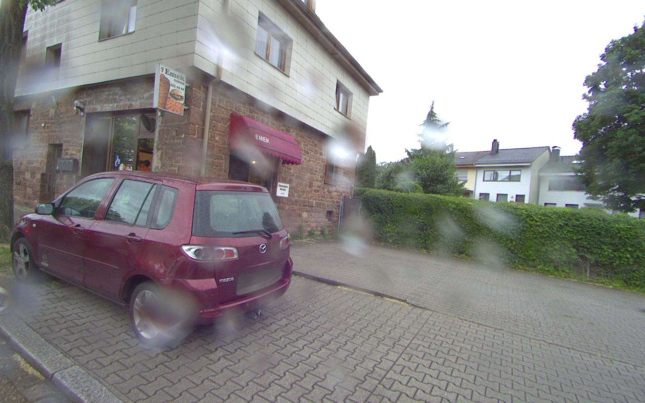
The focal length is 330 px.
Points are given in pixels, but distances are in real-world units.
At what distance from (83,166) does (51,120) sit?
8.13ft

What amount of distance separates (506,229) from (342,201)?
251 inches

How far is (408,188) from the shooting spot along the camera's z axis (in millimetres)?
16419

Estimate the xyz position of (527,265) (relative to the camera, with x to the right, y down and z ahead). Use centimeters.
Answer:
(657, 170, 1071)

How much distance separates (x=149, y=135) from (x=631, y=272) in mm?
13743

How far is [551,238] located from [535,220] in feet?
2.21

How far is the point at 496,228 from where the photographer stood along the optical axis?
1125 centimetres

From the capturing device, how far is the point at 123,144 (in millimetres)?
9151

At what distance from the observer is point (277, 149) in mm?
9031

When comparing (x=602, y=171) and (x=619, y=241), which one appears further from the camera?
(x=602, y=171)

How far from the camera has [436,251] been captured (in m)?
12.1

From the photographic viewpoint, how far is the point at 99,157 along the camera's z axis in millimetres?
9740

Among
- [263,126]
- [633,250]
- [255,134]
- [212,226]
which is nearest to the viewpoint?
[212,226]

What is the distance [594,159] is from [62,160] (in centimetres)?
3059

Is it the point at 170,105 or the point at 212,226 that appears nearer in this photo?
the point at 212,226

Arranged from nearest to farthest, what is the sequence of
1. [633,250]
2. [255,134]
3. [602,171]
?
1. [255,134]
2. [633,250]
3. [602,171]

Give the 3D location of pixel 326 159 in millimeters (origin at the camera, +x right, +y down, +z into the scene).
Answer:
(83, -1945, 13094)

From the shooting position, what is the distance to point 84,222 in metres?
3.46

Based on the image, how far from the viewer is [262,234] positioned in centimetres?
339

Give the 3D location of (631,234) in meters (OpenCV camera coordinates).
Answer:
(8.92, 0.67, 9.61)

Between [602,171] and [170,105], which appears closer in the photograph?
[170,105]

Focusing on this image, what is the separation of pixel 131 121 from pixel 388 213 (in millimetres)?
9038

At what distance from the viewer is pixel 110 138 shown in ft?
30.5
